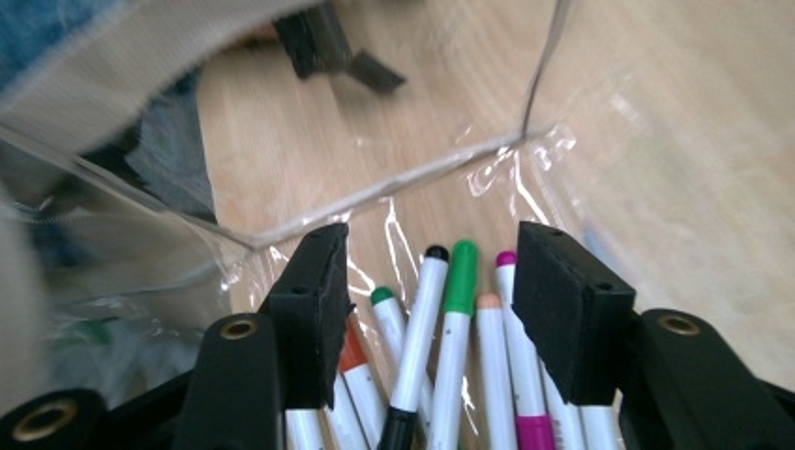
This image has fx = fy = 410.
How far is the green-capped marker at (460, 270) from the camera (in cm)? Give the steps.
Actual size ≈ 4.4 cm
Opposite edges: (458, 313), (463, 240)
Apparent size = √((463 - 458)² + (313 - 240)²) = 73 px
Depth = focal length × actual size / apparent size = 410 × 4.4 / 73 = 24.7 cm
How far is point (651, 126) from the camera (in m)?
0.261
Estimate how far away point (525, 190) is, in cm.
26.0
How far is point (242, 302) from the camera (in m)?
0.265
